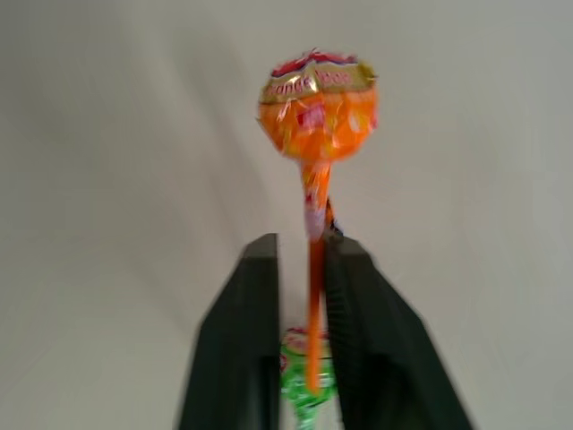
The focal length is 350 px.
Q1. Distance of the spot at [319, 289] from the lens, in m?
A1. 0.096

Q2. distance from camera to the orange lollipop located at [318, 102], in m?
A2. 0.081

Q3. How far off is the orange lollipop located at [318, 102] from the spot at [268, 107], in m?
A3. 0.012

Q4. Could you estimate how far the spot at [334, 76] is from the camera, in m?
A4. 0.084

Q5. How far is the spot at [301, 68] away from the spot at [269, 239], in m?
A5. 0.043

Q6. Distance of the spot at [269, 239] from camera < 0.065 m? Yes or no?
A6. no

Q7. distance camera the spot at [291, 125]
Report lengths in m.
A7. 0.082

